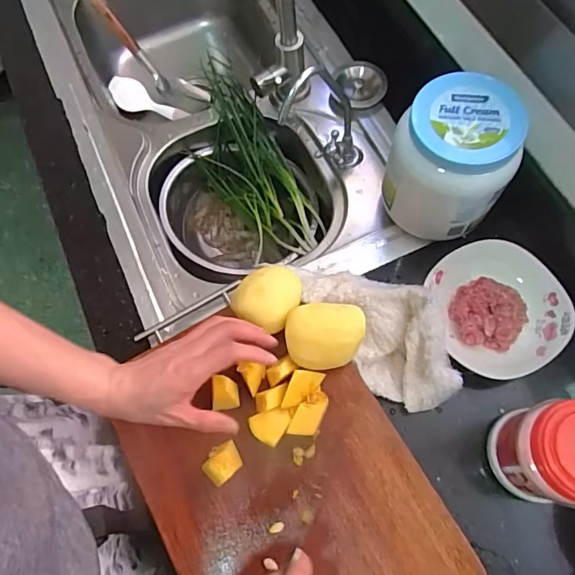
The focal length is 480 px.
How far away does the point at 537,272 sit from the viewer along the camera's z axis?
1.931ft

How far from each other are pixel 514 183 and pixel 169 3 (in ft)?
2.62

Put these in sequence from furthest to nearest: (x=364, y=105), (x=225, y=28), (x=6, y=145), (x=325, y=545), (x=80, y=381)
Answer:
(x=6, y=145) > (x=225, y=28) > (x=364, y=105) > (x=325, y=545) > (x=80, y=381)

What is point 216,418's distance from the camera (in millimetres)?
446

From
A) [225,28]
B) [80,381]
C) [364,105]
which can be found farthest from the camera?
[225,28]

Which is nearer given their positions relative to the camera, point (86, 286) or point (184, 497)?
point (184, 497)

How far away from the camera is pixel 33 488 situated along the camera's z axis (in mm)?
332

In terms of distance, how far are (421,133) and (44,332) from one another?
0.43 meters

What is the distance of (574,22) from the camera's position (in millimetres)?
536

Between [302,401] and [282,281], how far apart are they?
0.439 ft

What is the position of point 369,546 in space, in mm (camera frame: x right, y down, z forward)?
(83, 262, 481)

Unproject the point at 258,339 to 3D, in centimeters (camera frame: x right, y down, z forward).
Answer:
(-2.9, 5.3, 48.4)

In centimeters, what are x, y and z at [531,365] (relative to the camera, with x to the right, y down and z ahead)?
(27.9, 8.9, 54.3)

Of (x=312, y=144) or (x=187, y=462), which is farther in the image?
(x=312, y=144)

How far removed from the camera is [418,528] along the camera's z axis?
19.16 inches

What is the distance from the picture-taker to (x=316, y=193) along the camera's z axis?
765mm

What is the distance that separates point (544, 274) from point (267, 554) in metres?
0.45

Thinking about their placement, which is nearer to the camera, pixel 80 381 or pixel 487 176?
pixel 80 381

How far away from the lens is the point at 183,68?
3.313 ft

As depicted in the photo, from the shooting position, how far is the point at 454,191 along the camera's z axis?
0.54 metres

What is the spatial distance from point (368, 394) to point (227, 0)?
847 millimetres

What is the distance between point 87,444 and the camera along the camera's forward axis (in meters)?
0.50

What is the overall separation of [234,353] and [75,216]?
373 mm
